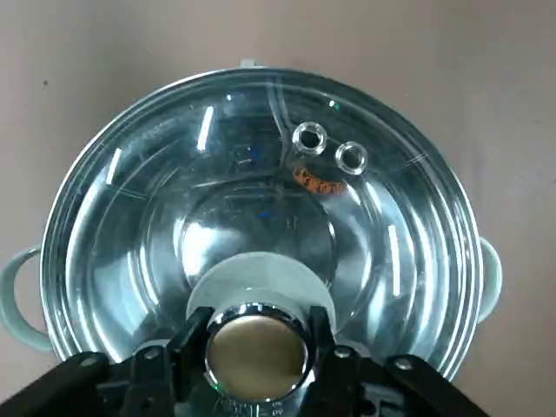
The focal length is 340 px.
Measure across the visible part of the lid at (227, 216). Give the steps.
True span ~ 22.5 cm
Edges: (53, 208), (475, 228)
Apparent span = sqrt((475 - 53)**2 + (228 - 208)**2) = 422 px
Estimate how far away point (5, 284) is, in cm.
19.3
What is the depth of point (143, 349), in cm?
10.6
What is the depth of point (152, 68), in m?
0.295
